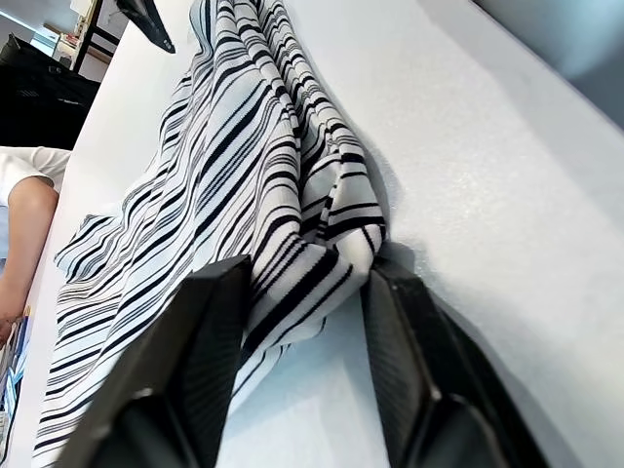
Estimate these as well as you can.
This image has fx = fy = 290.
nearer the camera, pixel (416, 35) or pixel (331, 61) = pixel (416, 35)
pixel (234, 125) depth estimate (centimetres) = 15.4
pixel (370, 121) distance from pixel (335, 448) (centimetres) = 11.6
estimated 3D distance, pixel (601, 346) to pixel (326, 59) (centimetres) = 15.0
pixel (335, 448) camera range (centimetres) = 9.3
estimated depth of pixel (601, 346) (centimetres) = 6.3
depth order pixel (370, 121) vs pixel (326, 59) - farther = pixel (326, 59)
